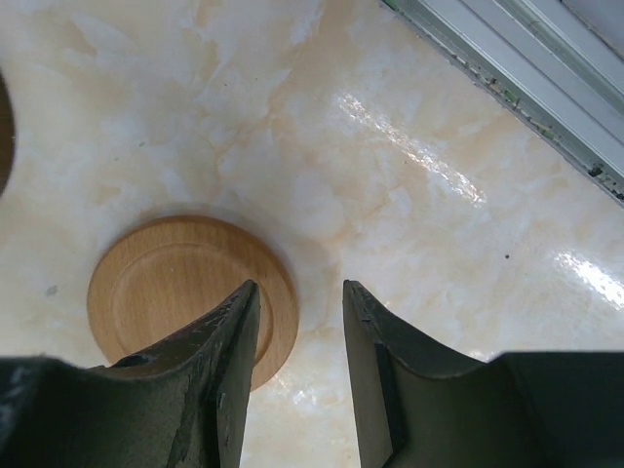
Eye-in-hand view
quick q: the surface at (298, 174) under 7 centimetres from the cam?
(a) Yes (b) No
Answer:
b
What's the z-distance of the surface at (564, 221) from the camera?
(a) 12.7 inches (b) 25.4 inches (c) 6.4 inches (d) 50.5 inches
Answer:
c
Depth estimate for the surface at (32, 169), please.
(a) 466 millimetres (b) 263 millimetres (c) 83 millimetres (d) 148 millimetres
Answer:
d
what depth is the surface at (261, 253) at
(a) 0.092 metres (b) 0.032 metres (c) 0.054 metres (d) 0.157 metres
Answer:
d
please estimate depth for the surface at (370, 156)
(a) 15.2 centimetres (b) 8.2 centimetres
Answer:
a
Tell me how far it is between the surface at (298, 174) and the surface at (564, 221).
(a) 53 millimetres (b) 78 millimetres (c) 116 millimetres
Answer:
c
